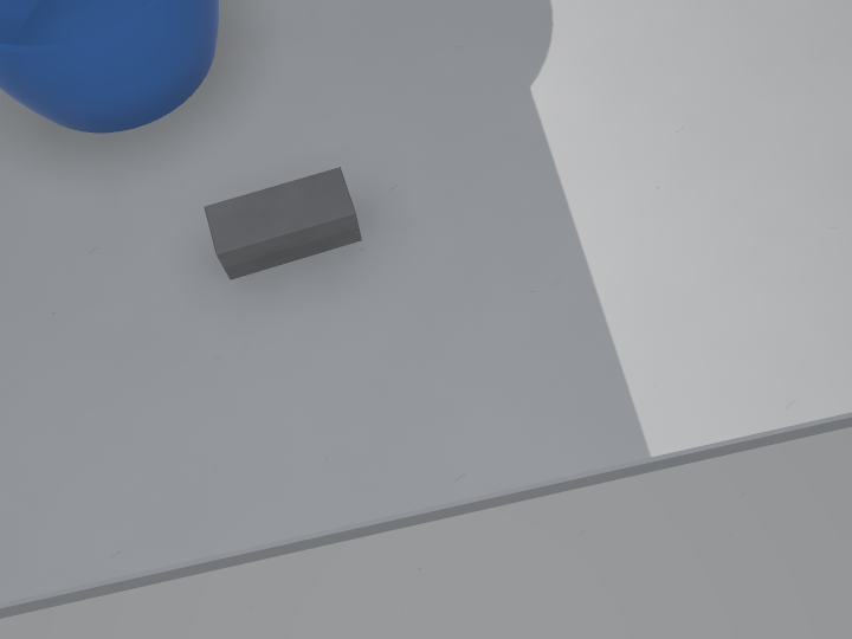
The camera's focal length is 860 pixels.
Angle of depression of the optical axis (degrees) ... 67°
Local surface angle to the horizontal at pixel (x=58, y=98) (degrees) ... 81°
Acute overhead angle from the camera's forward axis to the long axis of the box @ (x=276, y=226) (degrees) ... 77°
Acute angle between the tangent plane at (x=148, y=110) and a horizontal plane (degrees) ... 73°
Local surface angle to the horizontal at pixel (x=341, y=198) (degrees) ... 0°
